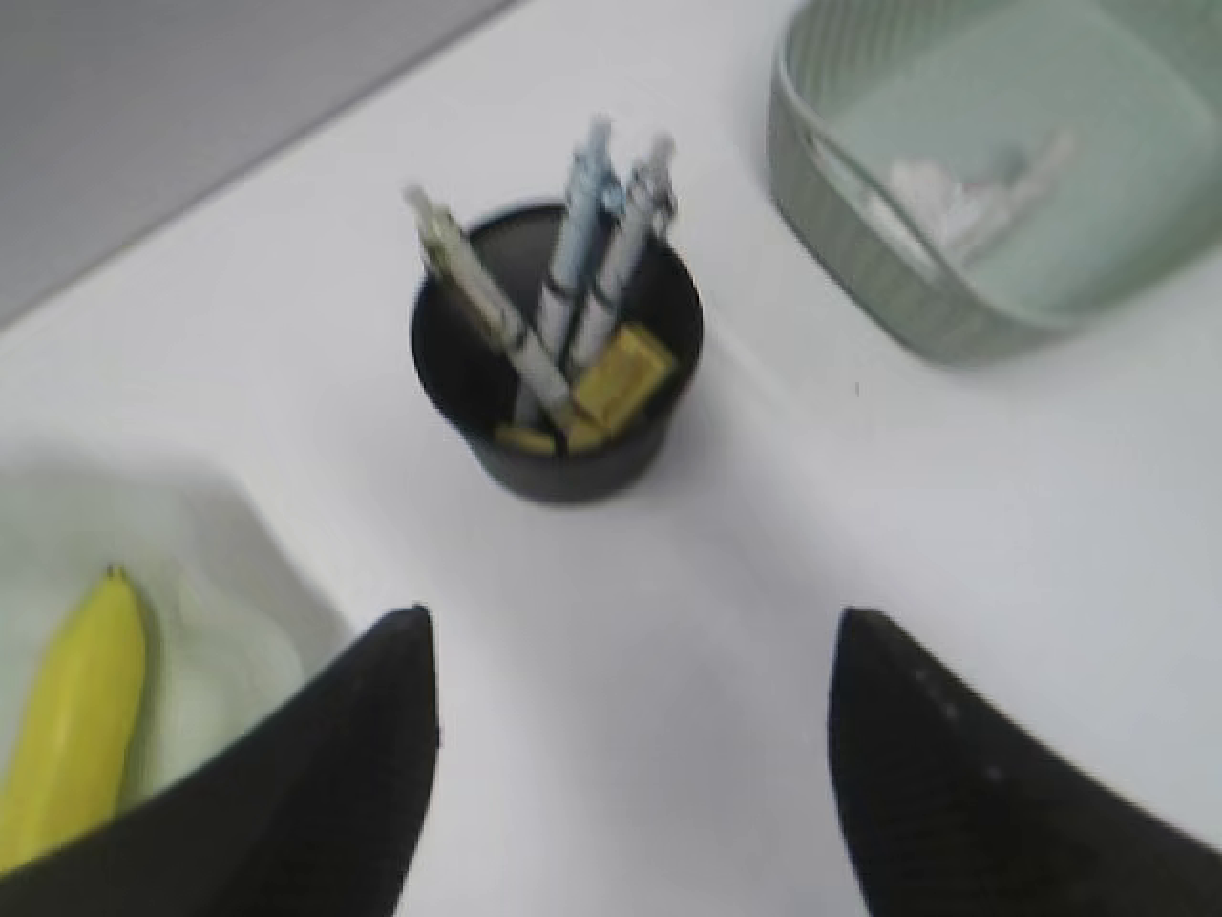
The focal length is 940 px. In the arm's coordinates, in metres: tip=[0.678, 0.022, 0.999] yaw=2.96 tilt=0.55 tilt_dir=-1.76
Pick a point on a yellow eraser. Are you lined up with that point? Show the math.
Yellow eraser: pixel (629, 373)
Spot straight below the gripper: (615, 635)
Offset right in the image ≈ 0.003 m
Offset up in the image ≈ 0.083 m
Image right, in the arm's axes = (cos(yaw), sin(yaw)) = (cos(2.96), sin(2.96)) = (-0.984, 0.181)
Image up, in the arm's axes = (-sin(yaw), cos(yaw)) = (-0.181, -0.984)
Move = offset right * image right + offset up * image up = 0.003 * (-0.984, 0.181) + 0.083 * (-0.181, -0.984) = (-0.018, -0.081) m
Target = tip + move = (0.678, 0.022) + (-0.018, -0.081) = (0.660, -0.059) m
Length of the move = sqrt((-0.018)^2 + (-0.081)^2) = 0.083 m
Lined up (within 0.02 m)? 0.083 >= 0.02, so no
